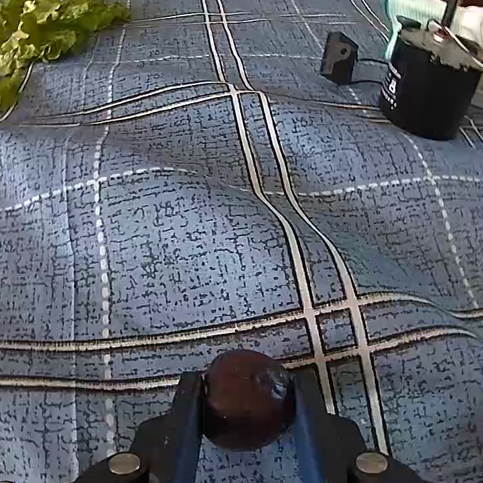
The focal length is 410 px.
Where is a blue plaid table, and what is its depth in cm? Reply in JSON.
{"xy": [150, 228], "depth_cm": 15.1}
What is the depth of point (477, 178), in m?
0.185
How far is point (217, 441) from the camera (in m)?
0.109
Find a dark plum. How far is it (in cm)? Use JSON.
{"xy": [248, 407], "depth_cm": 10.5}
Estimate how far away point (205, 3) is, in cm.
31.6
